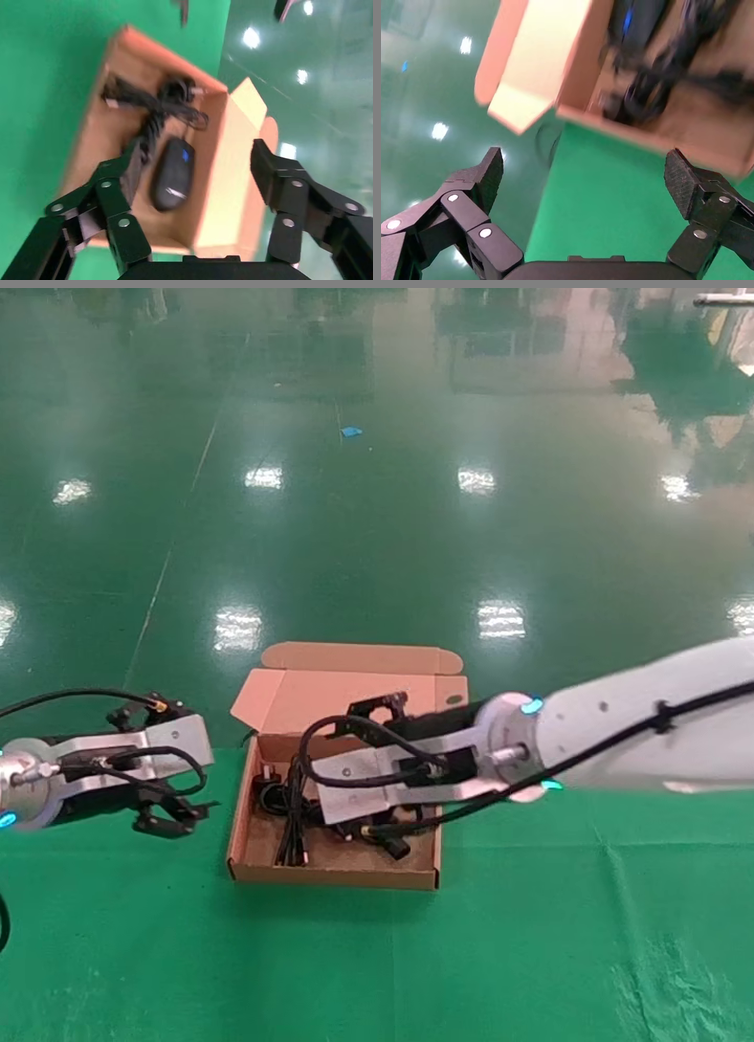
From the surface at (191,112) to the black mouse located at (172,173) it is 9.3 centimeters.
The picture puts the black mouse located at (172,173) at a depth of 36.3 centimeters.
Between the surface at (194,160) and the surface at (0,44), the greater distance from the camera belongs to the surface at (194,160).
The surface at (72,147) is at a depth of 29.9 centimeters.
